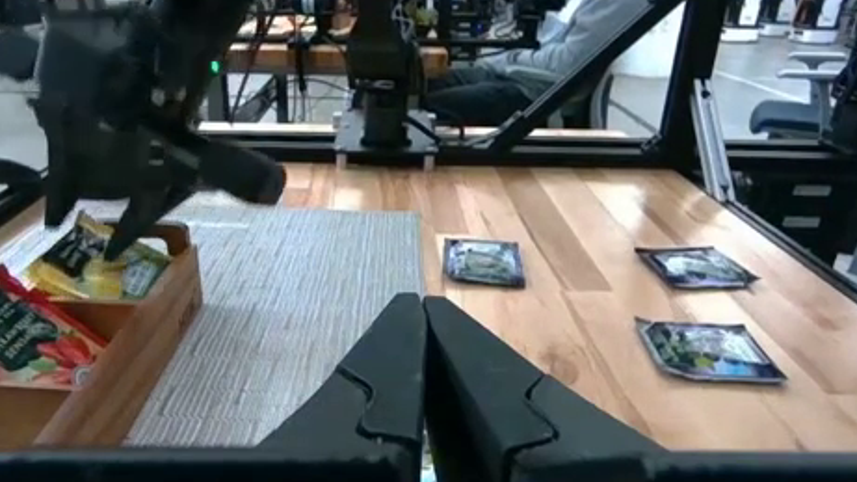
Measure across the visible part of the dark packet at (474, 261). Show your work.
Real span ≈ 6.4 cm
Edges: (445, 259), (521, 265)
Span in pixels = sqrt((521 - 445)^2 + (265 - 259)^2) = 76 px
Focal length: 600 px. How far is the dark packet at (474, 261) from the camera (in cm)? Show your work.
Distance = focal length * real span / span in pixels = 600 * 6.4 / 76 = 50.5 cm
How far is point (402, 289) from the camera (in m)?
0.47
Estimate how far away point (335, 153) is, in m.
0.75
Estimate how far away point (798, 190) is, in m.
0.76
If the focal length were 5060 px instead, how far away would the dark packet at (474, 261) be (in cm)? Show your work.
Distance = focal length * real span / span in pixels = 5060 * 6.4 / 76 = 426.1 cm
